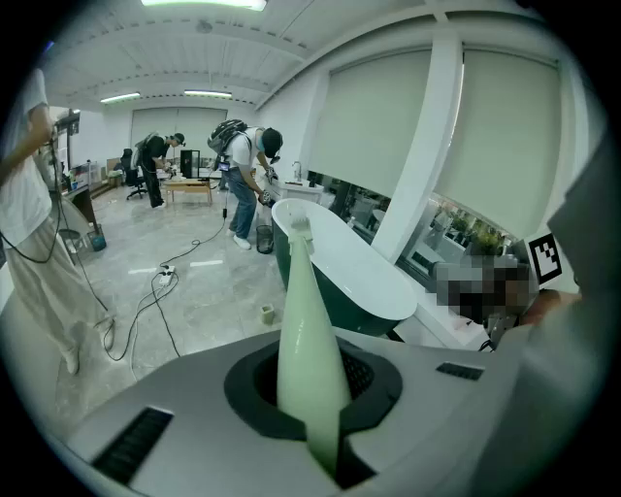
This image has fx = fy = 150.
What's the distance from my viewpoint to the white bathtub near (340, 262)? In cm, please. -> 133.7cm
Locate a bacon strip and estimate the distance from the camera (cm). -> No bacon strip in view
